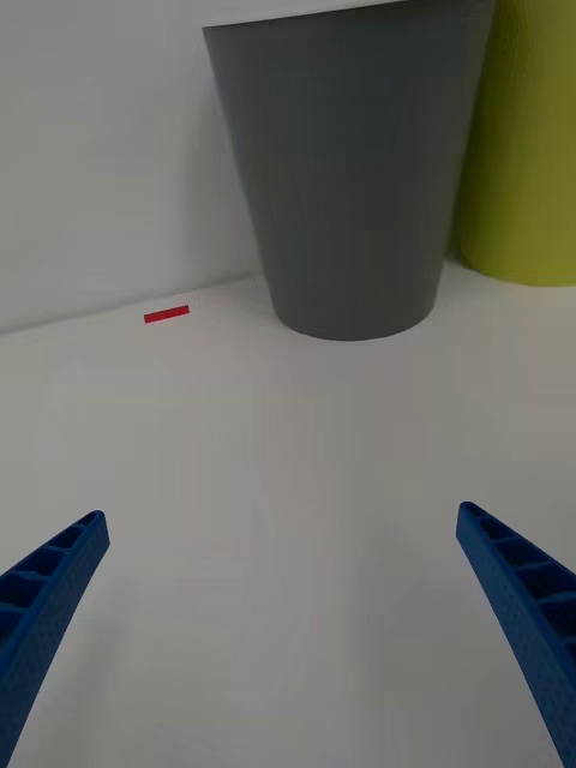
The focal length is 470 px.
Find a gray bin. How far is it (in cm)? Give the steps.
Pixel: (348, 159)
Edge pixels: (348, 10), (392, 332)
Size in the image = √((392 − 348)² + (332 − 10)²) = 325 px
Real size ≈ 22.6 cm
Depth = focal length × real size / size in the image = 470 × 22.6 / 325 = 32.7 cm
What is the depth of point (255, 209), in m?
0.37
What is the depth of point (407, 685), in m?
0.20
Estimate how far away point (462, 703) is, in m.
0.19
